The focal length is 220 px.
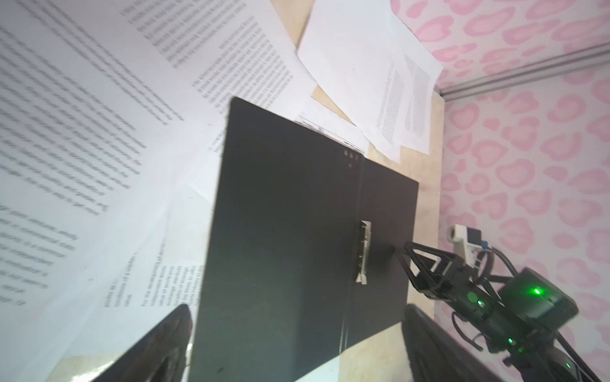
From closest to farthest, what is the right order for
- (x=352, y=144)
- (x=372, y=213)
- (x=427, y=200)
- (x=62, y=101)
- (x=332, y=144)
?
(x=62, y=101), (x=332, y=144), (x=352, y=144), (x=372, y=213), (x=427, y=200)

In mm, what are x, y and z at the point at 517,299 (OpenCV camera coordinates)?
(312, 149, 337)

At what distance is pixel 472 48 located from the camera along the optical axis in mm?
502

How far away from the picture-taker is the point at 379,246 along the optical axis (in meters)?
0.430

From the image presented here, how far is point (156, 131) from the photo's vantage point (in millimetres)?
183

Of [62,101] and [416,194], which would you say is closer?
[62,101]

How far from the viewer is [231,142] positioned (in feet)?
0.748

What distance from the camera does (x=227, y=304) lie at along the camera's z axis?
0.229m

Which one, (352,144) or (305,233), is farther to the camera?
(352,144)

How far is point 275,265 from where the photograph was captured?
269 mm

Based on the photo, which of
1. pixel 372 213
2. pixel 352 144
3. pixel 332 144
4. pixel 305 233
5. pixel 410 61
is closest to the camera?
pixel 305 233

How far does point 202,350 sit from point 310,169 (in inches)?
8.89

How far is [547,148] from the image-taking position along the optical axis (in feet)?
1.838

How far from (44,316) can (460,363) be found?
0.784ft

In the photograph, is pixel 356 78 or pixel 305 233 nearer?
pixel 305 233

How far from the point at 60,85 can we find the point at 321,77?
0.272m

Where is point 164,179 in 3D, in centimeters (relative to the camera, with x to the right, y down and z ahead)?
(-12.4, -0.9, 18.8)

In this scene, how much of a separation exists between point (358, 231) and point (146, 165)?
0.317 meters

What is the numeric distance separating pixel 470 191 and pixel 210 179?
0.733 m

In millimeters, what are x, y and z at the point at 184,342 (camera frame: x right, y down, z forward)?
(-49, 57, 86)

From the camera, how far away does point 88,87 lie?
154 mm

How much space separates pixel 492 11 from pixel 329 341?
59.5 centimetres

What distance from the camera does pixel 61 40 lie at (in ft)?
0.475
